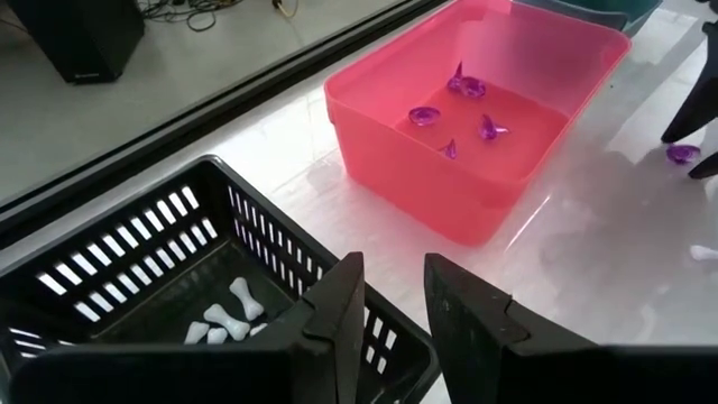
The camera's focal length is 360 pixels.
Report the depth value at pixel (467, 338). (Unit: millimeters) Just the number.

74

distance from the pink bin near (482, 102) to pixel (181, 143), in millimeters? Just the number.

242

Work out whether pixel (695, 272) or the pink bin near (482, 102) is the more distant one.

pink bin near (482, 102)

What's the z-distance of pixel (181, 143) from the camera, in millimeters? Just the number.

273

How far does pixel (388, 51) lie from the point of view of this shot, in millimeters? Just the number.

242

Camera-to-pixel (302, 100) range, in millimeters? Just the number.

313

